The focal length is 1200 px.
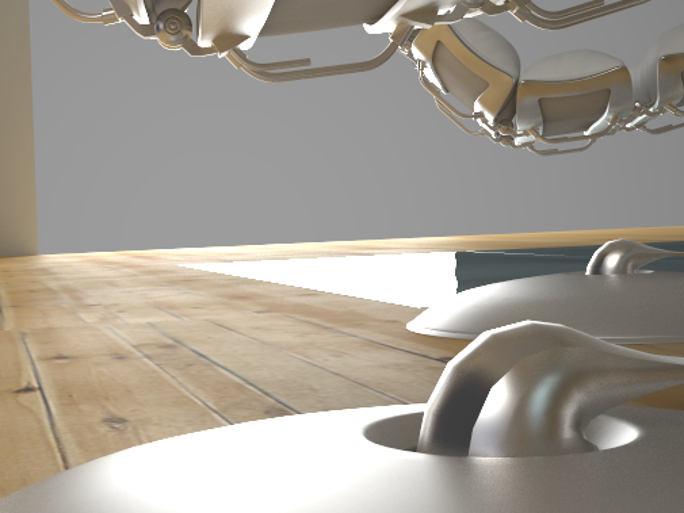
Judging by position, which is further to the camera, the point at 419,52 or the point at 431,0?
the point at 419,52

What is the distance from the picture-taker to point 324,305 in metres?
2.13

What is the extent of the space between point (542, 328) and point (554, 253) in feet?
11.9

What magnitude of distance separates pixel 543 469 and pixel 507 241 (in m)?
5.41

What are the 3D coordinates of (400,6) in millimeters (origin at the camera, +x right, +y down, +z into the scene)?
(29, -125, 601)

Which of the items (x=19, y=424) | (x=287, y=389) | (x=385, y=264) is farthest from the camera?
(x=385, y=264)

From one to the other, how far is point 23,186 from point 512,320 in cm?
559

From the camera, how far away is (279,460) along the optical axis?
0.48 m

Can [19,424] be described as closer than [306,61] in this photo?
No

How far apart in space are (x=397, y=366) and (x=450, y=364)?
0.75 metres

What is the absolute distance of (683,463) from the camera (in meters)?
0.45

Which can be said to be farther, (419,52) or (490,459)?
(419,52)

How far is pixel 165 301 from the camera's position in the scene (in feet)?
7.82

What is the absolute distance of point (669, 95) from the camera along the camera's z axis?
1.42 metres

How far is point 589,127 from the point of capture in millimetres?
1696

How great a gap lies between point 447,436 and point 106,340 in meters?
1.19

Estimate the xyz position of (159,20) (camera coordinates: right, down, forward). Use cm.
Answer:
(-9, -12, 61)

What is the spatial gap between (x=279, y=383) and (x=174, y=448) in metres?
0.61

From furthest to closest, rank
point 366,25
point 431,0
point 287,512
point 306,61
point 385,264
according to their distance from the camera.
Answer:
point 385,264
point 366,25
point 306,61
point 431,0
point 287,512

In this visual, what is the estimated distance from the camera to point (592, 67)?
1.39 meters

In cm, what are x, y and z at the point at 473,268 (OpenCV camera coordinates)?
(35, 3, 326)

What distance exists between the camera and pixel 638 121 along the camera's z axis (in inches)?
65.6

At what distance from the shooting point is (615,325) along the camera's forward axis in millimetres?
1417
